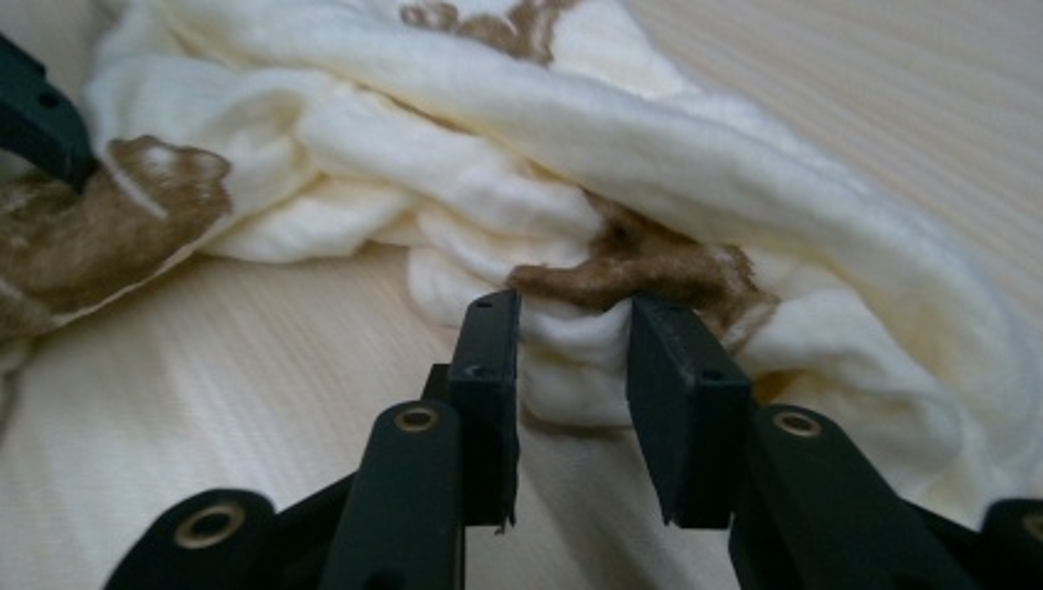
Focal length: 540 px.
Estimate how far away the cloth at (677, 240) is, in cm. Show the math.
Actual size ≈ 18.4 cm
Edges: (96, 60), (1028, 350)
Size in pixels = √((1028 - 96)² + (350 - 60)²) = 976 px
Depth = focal length × actual size / size in pixels = 540 × 18.4 / 976 = 10.2 cm
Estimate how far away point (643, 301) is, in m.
0.09
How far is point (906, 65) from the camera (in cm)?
16.3
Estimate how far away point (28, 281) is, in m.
0.11
